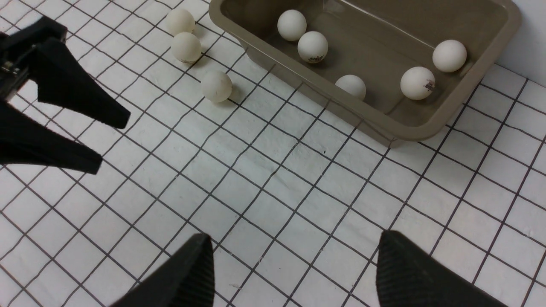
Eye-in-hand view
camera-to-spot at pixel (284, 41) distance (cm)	54.6
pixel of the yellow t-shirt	no yellow t-shirt visible
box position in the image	(375, 47)
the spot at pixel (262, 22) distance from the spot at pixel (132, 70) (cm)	19.2
